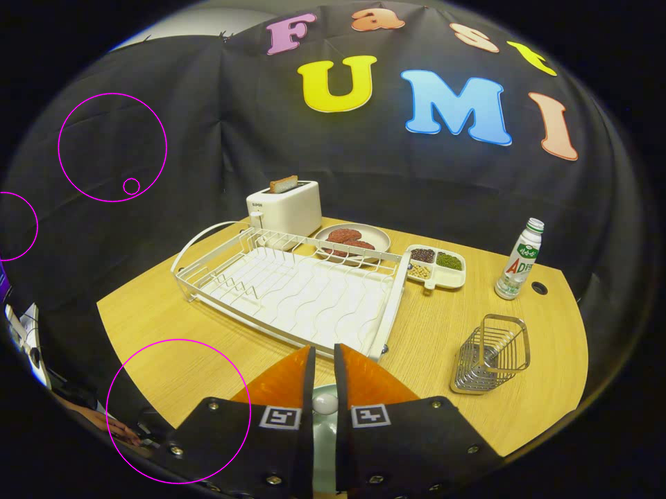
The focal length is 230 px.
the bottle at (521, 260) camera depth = 33.1 cm
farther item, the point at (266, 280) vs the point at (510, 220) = the point at (510, 220)
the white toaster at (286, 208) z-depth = 51.7 cm
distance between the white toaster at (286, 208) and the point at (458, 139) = 57.3 cm
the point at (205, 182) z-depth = 82.8 cm
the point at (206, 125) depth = 71.4 cm
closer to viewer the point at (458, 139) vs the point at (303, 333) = the point at (303, 333)
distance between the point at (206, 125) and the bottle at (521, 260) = 116.3 cm
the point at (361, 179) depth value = 75.1 cm
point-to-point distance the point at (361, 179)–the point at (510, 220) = 54.7 cm
